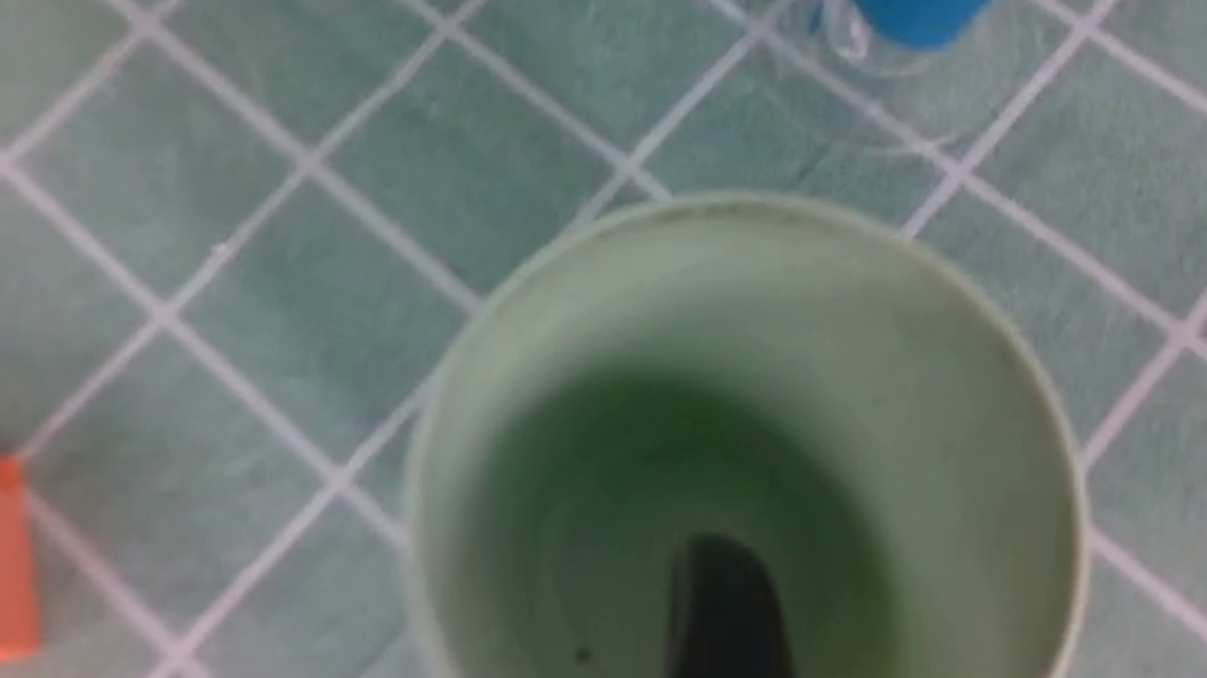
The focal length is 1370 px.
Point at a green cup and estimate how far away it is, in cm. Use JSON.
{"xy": [559, 443], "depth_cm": 22.5}
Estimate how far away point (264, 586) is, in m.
0.253
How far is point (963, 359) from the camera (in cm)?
18.3
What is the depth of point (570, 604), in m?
0.237
